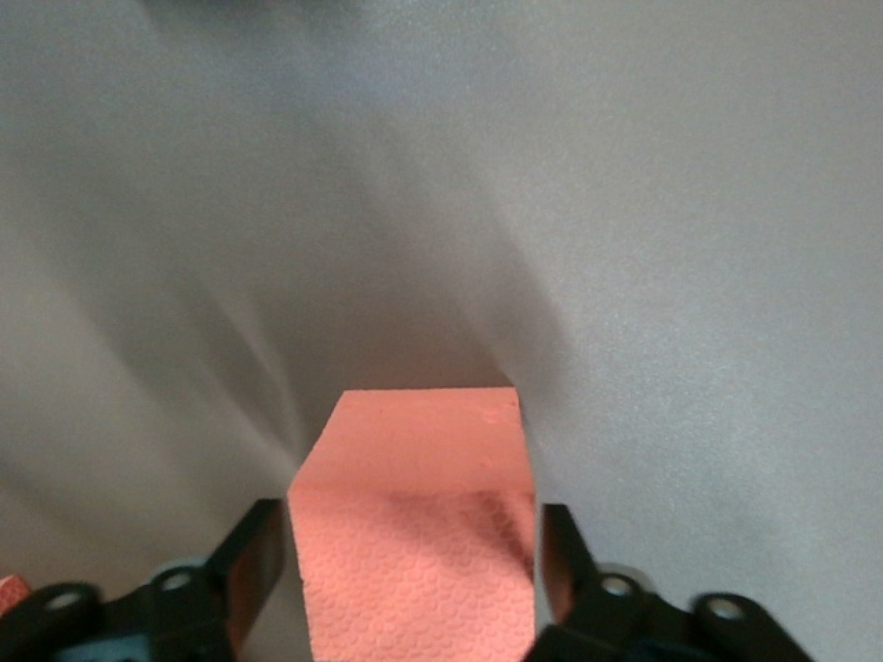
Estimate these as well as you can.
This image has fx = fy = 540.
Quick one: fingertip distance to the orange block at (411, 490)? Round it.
2 inches
